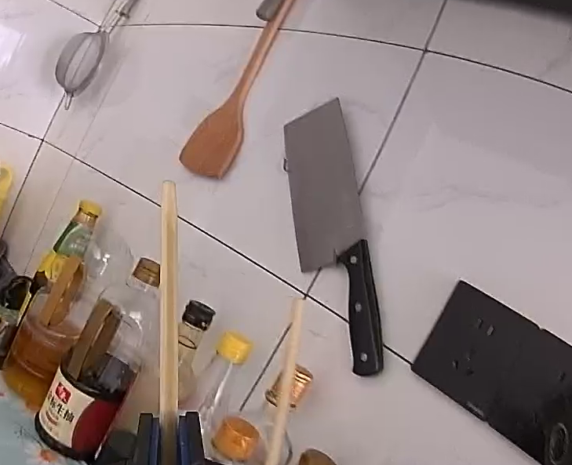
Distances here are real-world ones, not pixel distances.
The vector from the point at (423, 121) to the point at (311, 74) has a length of 16.9 cm.
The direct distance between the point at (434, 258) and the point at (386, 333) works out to 8.2 cm.
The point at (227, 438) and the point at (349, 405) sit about 12.6 cm from each other.
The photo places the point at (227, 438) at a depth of 36.6 cm.
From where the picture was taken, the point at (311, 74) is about 58.1 cm away.
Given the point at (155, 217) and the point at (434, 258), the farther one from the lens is the point at (155, 217).
